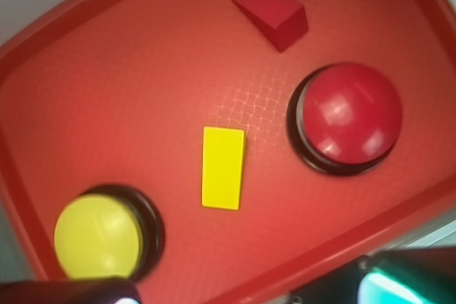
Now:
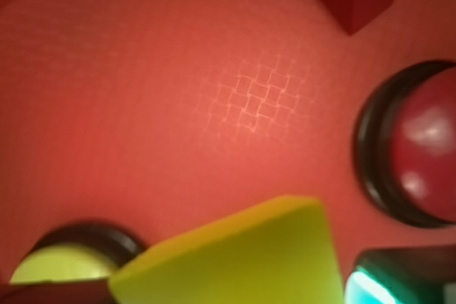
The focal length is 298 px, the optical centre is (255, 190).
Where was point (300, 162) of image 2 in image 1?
[252, 137]
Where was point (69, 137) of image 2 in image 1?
[100, 126]
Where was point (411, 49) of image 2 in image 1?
[323, 59]
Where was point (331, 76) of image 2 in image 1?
[270, 80]
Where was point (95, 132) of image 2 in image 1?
[118, 123]
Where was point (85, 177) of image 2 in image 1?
[110, 153]
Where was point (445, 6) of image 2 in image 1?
[347, 28]
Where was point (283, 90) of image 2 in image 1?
[239, 90]
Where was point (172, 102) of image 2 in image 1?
[168, 101]
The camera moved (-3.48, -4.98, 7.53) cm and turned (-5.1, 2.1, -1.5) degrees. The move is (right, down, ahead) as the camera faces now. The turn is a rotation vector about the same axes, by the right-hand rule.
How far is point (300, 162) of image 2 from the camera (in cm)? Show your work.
Match in image 1: (252, 137)
Lens distortion: small
With the camera's turn undone = (252, 137) rotated by (5.1, -2.1, 1.5) degrees = (243, 109)
Parallax in x = 243 - 300 = -57 px
Pixels from centre = 243 - 255 = -12 px
Depth = (focal length · move right - pixels from centre · move ahead) / parallax = (298 · (-3.48) - (-12) · 7.53) / (-57) = (-1037.04 - (-90.36)) / (-57) = -946.68 / (-57) = 16.6 cm
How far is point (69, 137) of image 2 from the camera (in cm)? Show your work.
Match in image 1: (100, 126)
Lens distortion: too large to triangulate
Estimated depth ≈ 16.4 cm
